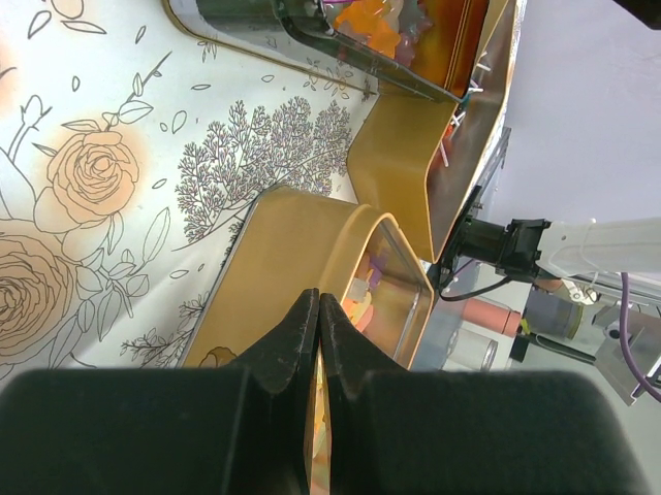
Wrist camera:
Of the pair the spot at [187, 131] and the spot at [622, 372], the one farther out is the spot at [622, 372].
A straight line from the spot at [622, 372] to the spot at [171, 72] would be 113.3 cm long.
The camera depth at the spot at [145, 274] is 14.3 cm.
Comparing the spot at [234, 352] and the spot at [171, 72], the more distant object is the spot at [234, 352].
The camera depth at the spot at [135, 338] is 14.8 cm.
From the lens, the spot at [41, 299] is about 11.4 cm away.
